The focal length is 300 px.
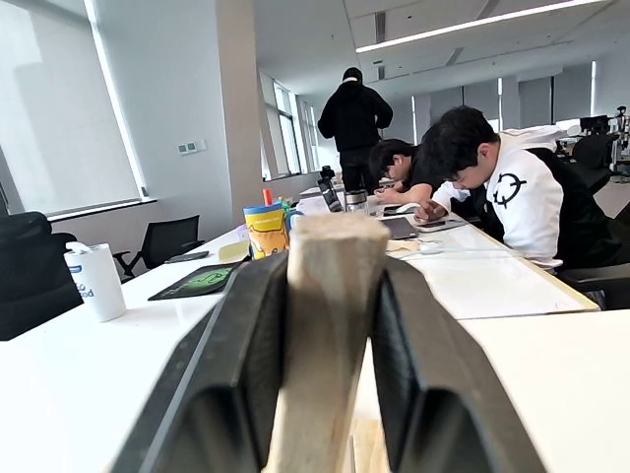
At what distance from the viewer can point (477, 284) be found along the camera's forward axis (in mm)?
564

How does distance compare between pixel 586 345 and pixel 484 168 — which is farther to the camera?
pixel 484 168

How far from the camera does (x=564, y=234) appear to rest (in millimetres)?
815

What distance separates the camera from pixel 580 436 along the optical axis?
0.817ft

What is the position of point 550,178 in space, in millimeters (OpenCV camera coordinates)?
(599, -188, 783)

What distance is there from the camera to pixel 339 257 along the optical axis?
0.072 metres

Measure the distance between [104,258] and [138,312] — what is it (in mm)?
148

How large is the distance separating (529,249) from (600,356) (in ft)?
1.729

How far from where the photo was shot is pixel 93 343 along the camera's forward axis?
22.01 inches

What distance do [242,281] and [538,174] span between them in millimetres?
949

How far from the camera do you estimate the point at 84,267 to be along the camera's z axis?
0.660m

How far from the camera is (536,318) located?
16.84 inches

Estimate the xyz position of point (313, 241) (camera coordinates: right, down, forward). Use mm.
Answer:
(-2, -2, 71)

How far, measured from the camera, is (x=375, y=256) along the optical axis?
0.241 ft

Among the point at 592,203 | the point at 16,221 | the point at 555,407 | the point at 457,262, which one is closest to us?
the point at 555,407

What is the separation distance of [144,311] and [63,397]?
0.283m

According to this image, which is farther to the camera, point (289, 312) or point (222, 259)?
point (222, 259)

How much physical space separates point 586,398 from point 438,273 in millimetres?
369

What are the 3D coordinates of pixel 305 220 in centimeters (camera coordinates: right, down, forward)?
(-0.4, -0.9, 8.2)

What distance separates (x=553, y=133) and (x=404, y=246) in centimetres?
55.6

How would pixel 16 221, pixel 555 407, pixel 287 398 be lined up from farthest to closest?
pixel 16 221 → pixel 555 407 → pixel 287 398

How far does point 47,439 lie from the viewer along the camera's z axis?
1.097ft

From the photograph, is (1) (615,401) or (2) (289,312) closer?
(2) (289,312)
